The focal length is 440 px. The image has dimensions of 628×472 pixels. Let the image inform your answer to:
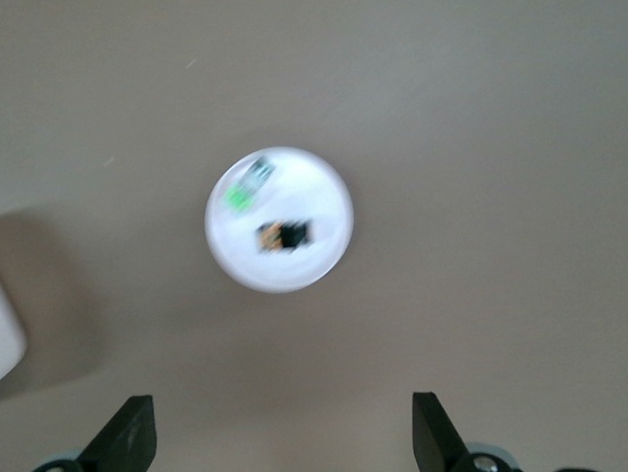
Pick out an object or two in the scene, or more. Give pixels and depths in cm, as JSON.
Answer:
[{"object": "switch", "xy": [286, 233], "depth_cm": 58.2}, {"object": "plate", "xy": [316, 195], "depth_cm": 57.3}]

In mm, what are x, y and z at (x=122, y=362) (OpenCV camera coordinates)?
(-280, 186, 636)

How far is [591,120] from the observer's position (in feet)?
1.800

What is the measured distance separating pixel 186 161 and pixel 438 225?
34.1 cm

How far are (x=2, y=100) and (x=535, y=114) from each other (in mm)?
681

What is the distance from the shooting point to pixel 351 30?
0.536 metres

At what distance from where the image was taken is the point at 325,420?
2.122 feet

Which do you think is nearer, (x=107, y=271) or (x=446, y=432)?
(x=446, y=432)

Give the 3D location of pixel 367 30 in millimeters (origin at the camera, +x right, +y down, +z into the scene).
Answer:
(65, -250, 535)

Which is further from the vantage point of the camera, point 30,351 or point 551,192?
point 30,351

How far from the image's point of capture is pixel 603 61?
53.4 centimetres

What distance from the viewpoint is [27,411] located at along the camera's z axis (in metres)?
0.658

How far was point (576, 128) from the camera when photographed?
0.552 metres

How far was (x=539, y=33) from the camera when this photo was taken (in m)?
0.530

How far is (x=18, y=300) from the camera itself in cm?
62.1

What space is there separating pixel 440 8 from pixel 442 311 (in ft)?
1.269

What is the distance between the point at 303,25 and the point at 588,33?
345 millimetres
